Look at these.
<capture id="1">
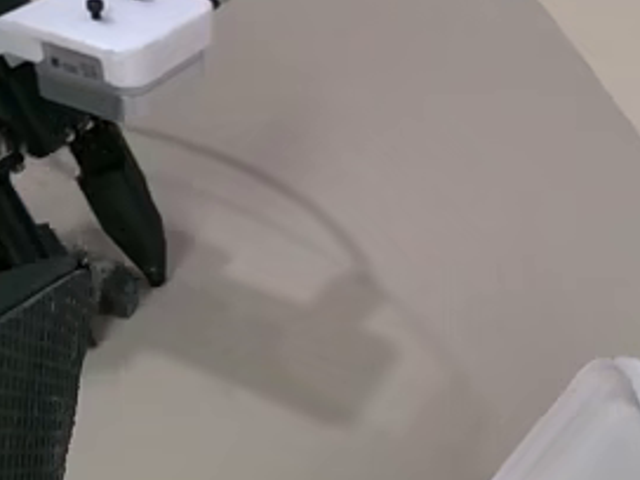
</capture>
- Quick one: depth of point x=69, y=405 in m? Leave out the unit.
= 0.094
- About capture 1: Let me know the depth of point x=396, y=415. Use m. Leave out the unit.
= 0.322
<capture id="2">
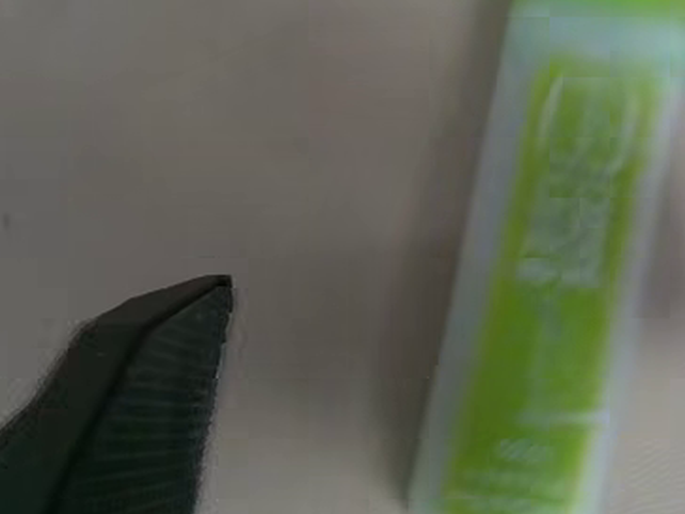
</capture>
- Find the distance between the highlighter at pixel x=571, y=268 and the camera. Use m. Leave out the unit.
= 0.100
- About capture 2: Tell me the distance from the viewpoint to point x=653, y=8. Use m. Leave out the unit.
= 0.097
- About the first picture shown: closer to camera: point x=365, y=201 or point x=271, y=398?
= point x=271, y=398
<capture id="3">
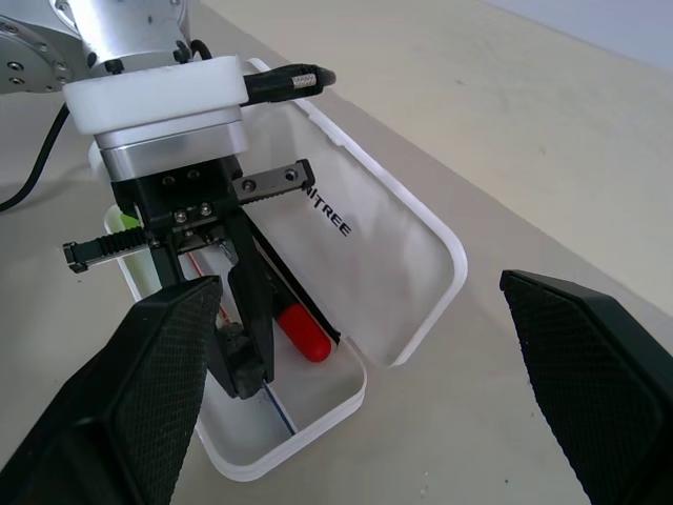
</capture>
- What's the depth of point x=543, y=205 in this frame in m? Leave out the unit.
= 0.328
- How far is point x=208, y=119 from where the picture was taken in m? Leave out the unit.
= 0.136
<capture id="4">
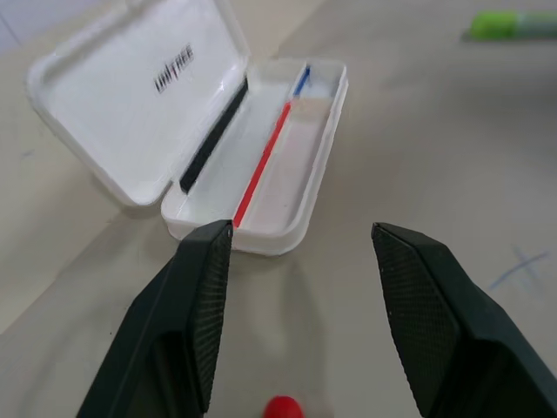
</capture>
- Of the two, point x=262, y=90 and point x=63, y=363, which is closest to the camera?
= point x=63, y=363
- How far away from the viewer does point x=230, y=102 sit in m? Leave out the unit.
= 0.266
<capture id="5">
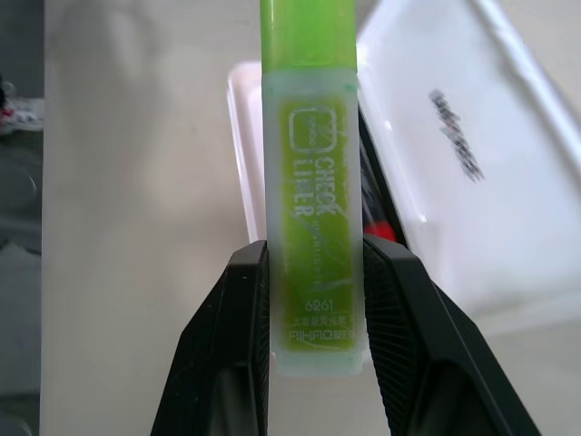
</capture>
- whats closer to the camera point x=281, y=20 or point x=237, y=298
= point x=237, y=298
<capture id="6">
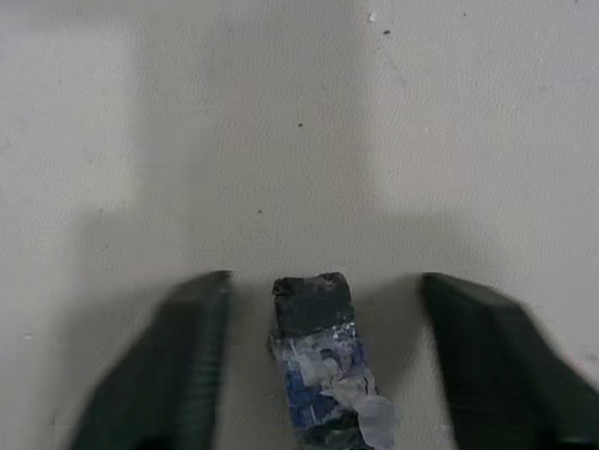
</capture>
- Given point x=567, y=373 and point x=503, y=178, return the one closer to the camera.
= point x=567, y=373
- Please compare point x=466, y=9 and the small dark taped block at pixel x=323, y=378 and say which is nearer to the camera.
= small dark taped block at pixel x=323, y=378
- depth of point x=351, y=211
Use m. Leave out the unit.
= 0.108
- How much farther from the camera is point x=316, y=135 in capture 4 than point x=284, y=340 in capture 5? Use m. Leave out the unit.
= 0.153
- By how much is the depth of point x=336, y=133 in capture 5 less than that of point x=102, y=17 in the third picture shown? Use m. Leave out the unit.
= 0.077
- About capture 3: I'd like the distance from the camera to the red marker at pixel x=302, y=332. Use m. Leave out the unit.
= 0.232
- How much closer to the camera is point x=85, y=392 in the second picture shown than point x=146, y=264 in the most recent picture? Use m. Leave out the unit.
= 0.033
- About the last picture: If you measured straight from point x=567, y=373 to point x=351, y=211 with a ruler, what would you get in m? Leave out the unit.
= 0.053
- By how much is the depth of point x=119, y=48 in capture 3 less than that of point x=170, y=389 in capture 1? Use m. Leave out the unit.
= 0.161
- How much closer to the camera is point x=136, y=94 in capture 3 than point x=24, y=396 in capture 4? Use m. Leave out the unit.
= 0.027
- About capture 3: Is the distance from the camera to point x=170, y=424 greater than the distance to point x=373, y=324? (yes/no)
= no
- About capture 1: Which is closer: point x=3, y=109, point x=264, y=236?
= point x=3, y=109
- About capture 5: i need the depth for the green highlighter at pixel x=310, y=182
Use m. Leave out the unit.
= 0.087
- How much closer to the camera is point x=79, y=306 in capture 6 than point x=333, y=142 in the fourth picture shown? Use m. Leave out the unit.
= 0.130
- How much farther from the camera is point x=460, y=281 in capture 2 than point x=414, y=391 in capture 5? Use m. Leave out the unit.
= 0.047
